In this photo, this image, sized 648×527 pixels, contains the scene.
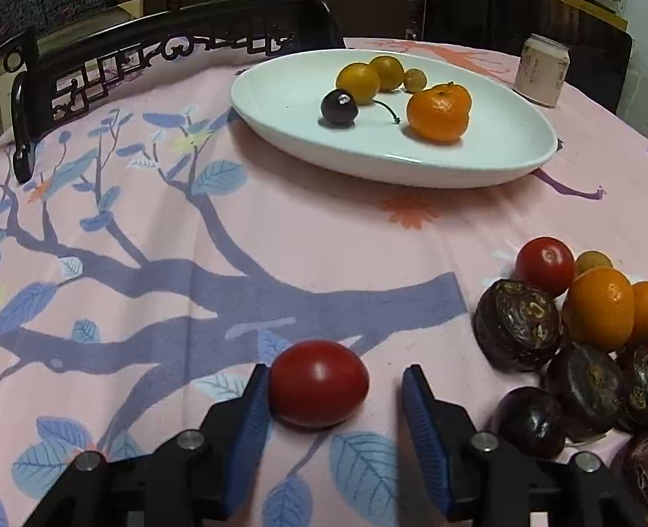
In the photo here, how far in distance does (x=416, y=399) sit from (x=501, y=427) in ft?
0.104

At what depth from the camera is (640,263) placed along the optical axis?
179 mm

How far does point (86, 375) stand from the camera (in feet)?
0.395

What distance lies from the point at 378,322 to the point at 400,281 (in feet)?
0.083

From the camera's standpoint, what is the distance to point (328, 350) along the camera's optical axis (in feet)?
0.363

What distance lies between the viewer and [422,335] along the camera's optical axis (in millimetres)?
141

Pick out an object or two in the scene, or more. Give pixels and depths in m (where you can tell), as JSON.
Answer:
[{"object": "red tomato", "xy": [319, 383], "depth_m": 0.102}, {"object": "white plate", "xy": [481, 156]}]

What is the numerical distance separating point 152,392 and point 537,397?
0.132m

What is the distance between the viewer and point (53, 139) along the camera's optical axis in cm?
27.2

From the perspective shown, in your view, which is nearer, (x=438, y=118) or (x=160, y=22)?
(x=438, y=118)

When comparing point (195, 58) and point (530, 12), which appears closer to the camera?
point (195, 58)

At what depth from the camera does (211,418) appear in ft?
0.284

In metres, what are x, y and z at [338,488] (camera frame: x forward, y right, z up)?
(0.099, 0.004, -0.072)

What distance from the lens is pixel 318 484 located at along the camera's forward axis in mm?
100

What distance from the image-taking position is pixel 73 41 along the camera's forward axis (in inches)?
9.58

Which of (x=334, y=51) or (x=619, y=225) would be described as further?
(x=334, y=51)

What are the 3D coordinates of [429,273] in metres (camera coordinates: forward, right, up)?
(0.164, 0.050, -0.004)

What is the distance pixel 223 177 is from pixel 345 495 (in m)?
0.177
